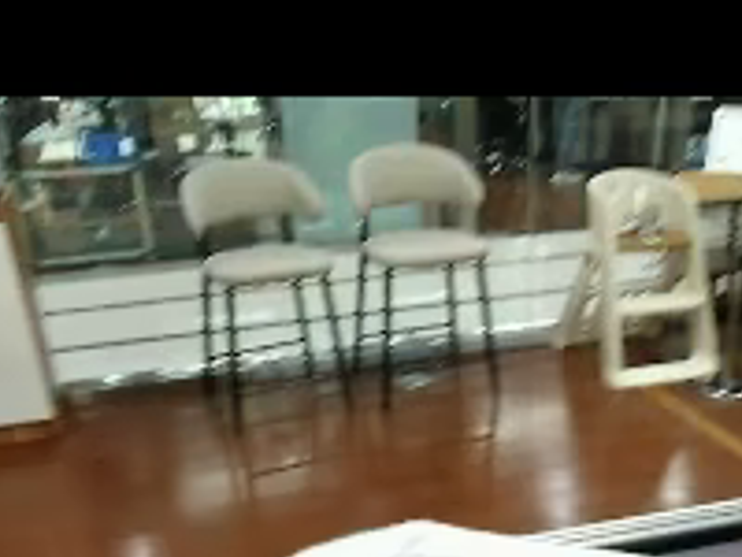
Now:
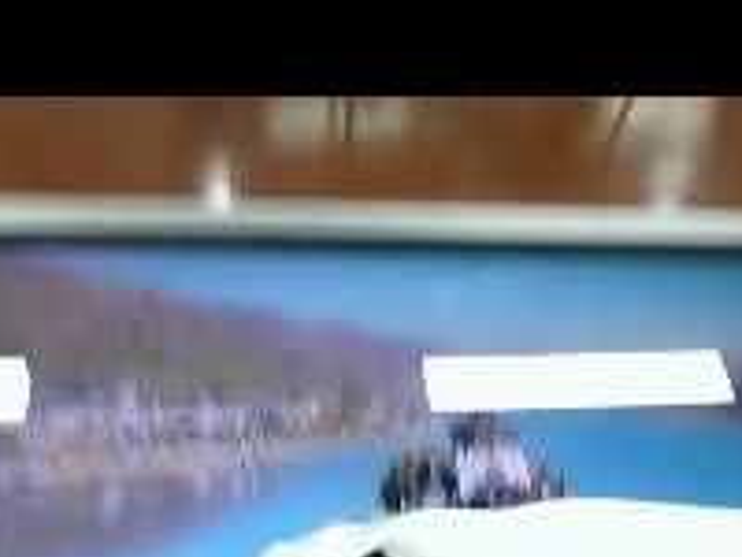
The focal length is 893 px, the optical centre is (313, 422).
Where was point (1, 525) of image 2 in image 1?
out of view
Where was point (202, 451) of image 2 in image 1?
out of view
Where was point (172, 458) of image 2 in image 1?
out of view
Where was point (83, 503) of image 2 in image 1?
out of view
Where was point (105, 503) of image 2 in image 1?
out of view
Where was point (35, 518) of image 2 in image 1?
out of view
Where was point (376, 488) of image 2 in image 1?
out of view
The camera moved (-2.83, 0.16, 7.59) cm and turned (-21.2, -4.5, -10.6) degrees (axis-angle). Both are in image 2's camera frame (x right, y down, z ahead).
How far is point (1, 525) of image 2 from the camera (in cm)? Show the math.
Same point in image 1: out of view, so can't triangulate
Estimated depth ≈ 83.8 cm
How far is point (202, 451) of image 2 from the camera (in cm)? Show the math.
Same point in image 1: out of view, so can't triangulate
Estimated depth ≈ 89.8 cm
